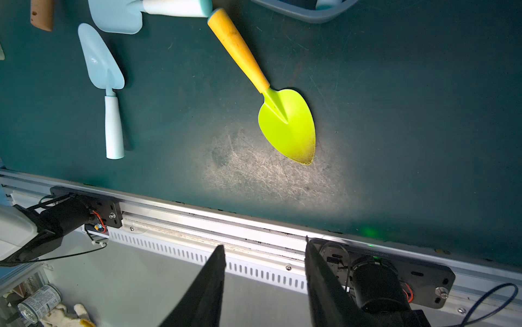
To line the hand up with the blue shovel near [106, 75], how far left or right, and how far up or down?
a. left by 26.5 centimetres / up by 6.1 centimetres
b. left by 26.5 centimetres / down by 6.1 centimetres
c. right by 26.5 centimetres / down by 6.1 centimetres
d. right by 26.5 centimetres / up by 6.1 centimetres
a. left by 26.5 centimetres / up by 6.1 centimetres
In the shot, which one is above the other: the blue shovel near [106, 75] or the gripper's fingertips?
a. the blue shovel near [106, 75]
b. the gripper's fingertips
a. the blue shovel near [106, 75]
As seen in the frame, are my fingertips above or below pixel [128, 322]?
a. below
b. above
b. above
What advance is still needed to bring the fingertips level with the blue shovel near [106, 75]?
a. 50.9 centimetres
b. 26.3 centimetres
b. 26.3 centimetres
